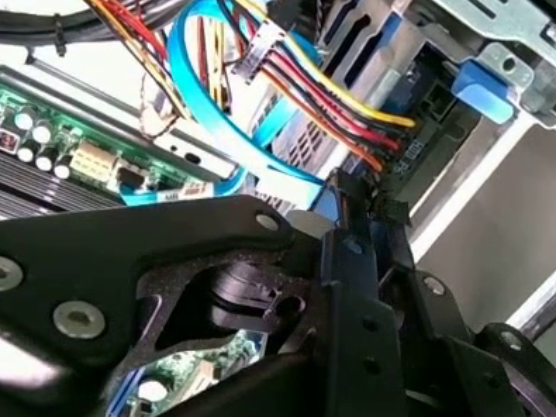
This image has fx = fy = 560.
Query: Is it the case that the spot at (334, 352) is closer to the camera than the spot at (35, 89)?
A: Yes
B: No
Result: A
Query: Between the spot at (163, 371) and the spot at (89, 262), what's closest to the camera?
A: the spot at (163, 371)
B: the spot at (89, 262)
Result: B
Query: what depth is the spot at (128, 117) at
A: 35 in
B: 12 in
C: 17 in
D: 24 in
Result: B
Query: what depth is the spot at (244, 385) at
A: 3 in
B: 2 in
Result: A
